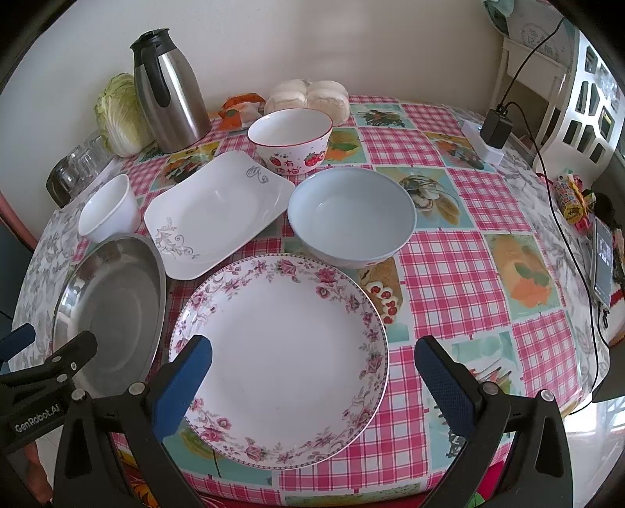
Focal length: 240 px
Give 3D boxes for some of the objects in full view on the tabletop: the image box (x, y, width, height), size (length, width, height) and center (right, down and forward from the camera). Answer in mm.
- small white bowl: [288, 167, 129, 101]; [112, 109, 55]; [38, -31, 228] mm

